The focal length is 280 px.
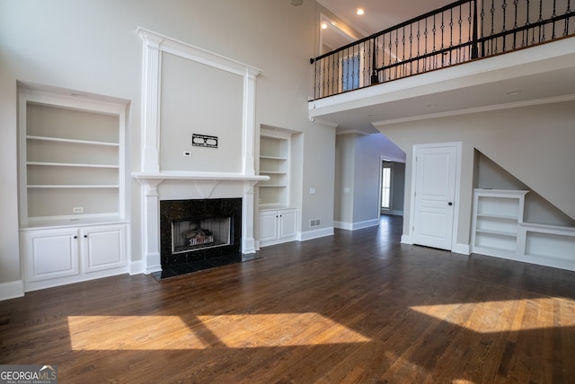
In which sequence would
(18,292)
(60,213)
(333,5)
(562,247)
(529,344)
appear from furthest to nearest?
(333,5) > (562,247) > (60,213) > (18,292) > (529,344)

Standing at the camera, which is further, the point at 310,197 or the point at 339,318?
the point at 310,197

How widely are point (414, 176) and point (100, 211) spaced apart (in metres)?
5.95

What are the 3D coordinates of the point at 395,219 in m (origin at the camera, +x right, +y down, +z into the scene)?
(3.87, 0.98, 9.90)

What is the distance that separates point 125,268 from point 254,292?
2.01 metres

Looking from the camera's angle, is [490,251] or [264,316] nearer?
[264,316]

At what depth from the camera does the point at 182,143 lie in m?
4.30

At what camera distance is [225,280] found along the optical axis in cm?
382

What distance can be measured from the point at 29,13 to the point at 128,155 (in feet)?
5.93

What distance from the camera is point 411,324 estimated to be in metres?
2.73

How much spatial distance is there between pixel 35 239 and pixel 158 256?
1414 millimetres

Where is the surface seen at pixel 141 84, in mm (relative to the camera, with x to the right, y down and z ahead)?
(-2038, -1499, 3863)

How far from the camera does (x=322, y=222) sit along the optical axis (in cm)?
673

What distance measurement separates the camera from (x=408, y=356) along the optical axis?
7.33 ft

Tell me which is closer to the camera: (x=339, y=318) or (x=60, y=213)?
(x=339, y=318)

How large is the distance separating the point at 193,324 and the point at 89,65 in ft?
11.0

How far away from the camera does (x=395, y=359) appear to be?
2199 millimetres

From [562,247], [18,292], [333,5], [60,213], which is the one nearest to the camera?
[18,292]

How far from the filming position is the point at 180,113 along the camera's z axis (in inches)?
167

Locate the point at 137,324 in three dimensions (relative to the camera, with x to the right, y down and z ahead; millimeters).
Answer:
(-1434, 1263, 2637)

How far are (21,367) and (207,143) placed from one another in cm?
336

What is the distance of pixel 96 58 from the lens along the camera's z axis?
3498mm

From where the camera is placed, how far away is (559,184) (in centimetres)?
442
